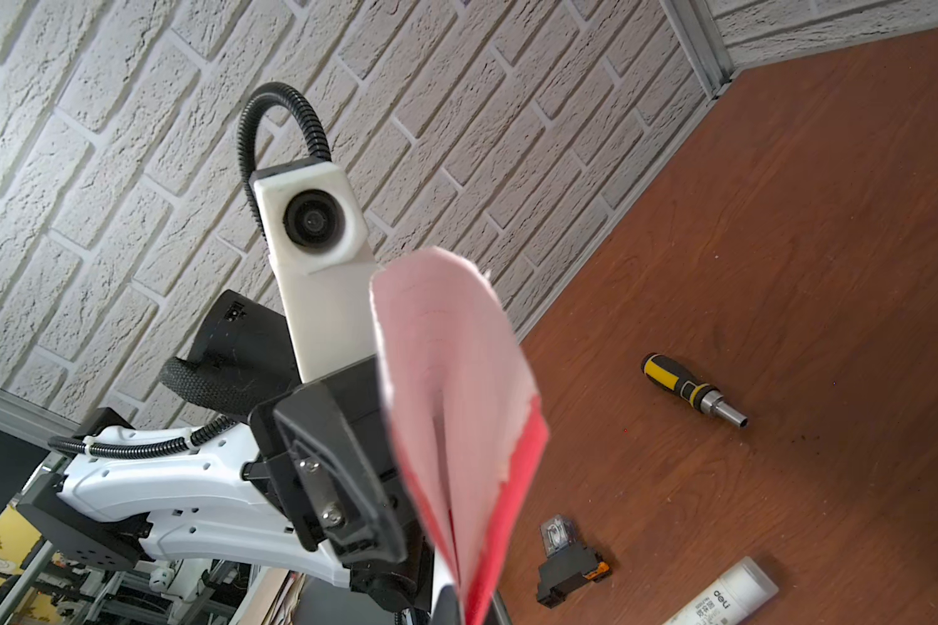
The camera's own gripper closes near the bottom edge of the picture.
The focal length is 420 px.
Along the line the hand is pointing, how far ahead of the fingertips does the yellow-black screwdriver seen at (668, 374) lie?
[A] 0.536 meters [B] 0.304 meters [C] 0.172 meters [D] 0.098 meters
B
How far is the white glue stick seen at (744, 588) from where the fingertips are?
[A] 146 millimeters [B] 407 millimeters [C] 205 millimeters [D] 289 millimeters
D
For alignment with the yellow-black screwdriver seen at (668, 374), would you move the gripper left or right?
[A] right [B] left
A
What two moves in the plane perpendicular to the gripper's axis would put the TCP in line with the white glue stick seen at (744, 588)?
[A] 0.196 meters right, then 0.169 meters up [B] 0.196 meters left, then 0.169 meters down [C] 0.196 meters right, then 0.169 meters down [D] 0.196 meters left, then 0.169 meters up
C
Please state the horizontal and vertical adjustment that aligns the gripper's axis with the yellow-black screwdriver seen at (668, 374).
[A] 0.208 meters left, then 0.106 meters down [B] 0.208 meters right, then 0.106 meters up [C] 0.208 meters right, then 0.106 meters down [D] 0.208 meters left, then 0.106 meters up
C
